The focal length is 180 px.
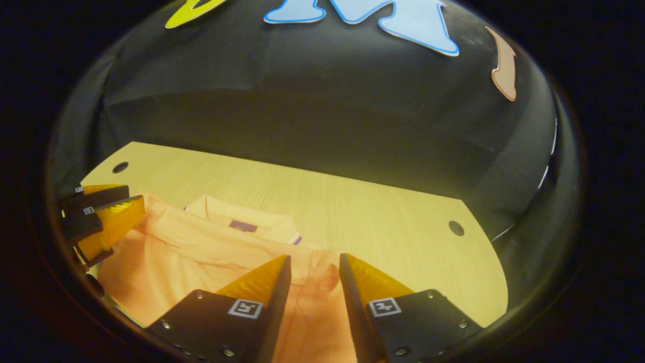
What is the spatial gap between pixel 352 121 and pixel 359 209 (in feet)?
0.586

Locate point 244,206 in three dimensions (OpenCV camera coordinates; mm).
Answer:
(-117, 44, 246)

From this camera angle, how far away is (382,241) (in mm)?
247

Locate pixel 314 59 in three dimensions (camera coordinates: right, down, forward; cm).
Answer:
(-1.0, -22.9, 22.5)

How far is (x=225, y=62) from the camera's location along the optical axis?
0.709 ft

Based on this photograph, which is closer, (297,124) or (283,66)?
(283,66)

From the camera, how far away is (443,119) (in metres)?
0.279

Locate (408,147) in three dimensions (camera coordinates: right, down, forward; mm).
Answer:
(178, -80, 328)

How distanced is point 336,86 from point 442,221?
0.377 metres

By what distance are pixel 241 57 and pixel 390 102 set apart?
284mm

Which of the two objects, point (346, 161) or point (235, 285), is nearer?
point (235, 285)

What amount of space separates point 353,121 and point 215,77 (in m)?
0.283

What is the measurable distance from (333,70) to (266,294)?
12.89 inches

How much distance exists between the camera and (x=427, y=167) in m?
0.360

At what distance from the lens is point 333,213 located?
0.278 metres

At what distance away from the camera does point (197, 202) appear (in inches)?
8.43

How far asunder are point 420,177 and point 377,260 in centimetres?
26.7

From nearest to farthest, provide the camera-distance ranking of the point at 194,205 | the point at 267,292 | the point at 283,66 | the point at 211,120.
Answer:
the point at 267,292, the point at 194,205, the point at 283,66, the point at 211,120

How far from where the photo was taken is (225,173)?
0.981ft

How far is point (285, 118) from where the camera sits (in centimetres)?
29.6

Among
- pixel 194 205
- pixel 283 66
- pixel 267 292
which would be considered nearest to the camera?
pixel 267 292

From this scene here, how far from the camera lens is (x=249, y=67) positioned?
229 mm

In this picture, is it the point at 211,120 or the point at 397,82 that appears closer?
the point at 397,82
